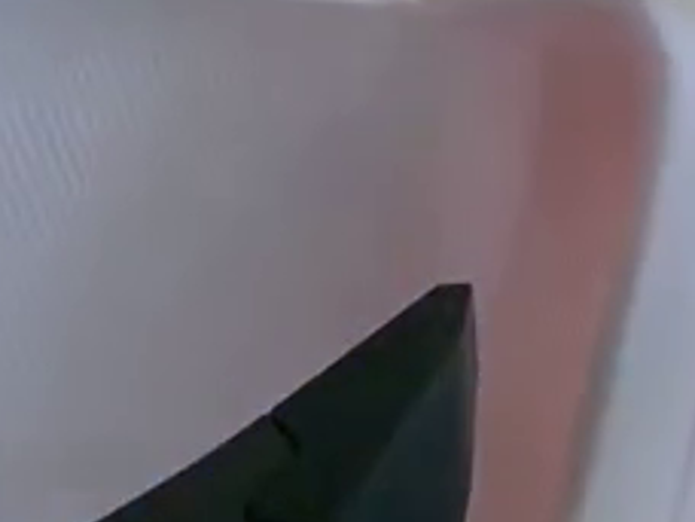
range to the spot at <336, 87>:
0.166 meters
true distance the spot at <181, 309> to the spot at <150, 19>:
0.043 meters
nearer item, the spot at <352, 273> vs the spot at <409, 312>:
the spot at <409, 312>
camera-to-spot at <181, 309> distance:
0.158 meters
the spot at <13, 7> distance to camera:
0.148 meters
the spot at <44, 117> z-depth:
0.149 meters
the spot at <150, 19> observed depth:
0.155 meters
